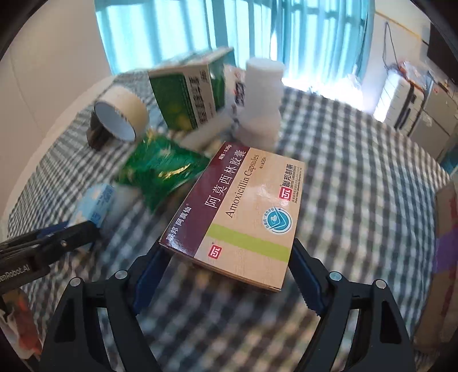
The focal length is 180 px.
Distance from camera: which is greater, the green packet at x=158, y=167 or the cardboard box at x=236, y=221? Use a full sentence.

Of the green packet at x=158, y=167 and the cardboard box at x=236, y=221, the one sitting further away is the green packet.

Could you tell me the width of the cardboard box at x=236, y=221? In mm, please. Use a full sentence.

The true width of the cardboard box at x=236, y=221 is 66 millimetres.

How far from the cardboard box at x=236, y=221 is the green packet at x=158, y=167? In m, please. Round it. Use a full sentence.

Measured in 3D, the distance from the green packet at x=158, y=167 to the cardboard box at x=236, y=221 is 0.08 metres.

